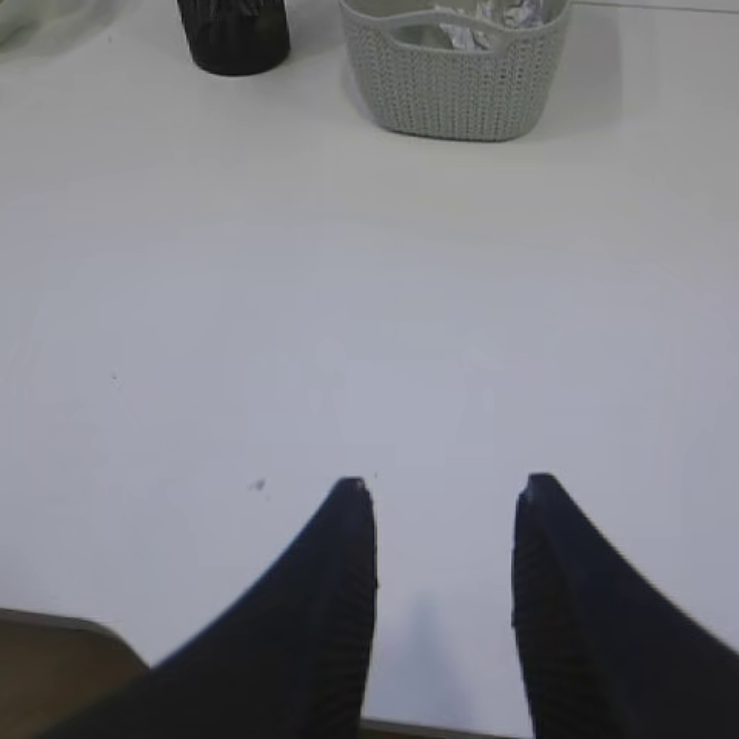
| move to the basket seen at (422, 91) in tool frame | 4 mm to the left / 16 mm up / 430 mm forward |
